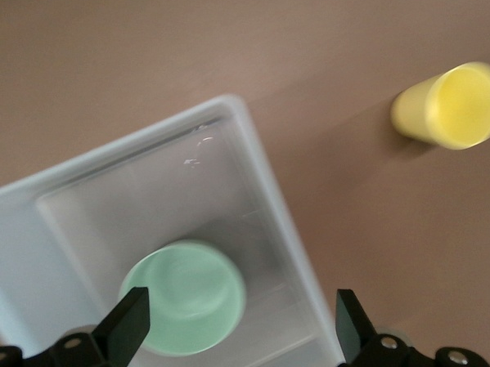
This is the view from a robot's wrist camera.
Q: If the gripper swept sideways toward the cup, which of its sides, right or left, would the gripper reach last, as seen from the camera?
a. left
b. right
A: b.
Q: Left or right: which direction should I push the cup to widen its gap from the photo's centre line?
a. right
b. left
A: a.
